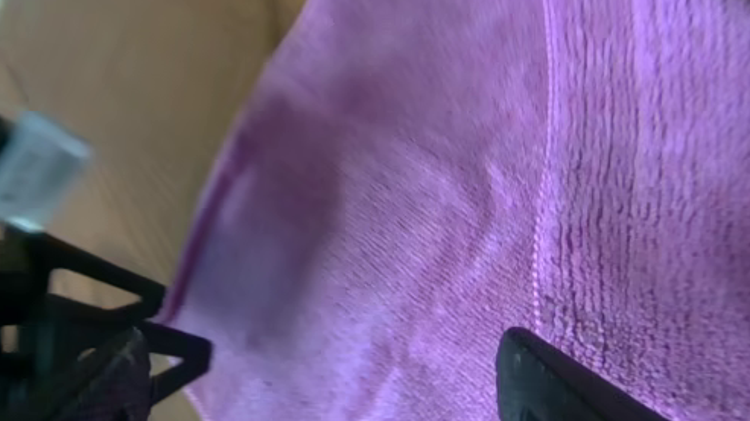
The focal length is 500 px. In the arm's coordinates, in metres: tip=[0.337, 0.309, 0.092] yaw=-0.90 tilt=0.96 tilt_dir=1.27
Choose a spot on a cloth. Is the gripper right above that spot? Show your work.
Cloth: at (514, 157)
Spot straight below the gripper: (497, 359)
Gap right in the image ≈ 0.015 m
Gap up in the image ≈ 0.070 m
Image right, in the arm's axes = (cos(yaw), sin(yaw)) = (cos(-0.90), sin(-0.90)) = (0.622, -0.783)
Image up, in the arm's axes = (-sin(yaw), cos(yaw)) = (0.783, 0.622)
Move = gap right × image right + gap up × image up = 0.015 × (0.622, -0.783) + 0.070 × (0.783, 0.622) = (0.064, 0.032) m
New position = tip + move = (0.337, 0.309) + (0.064, 0.032) = (0.401, 0.341) m
Distance to move = √(0.064² + 0.032²) = 0.072 m
Lined up (within 0.02 m)? 0.072 ≥ 0.02, so no
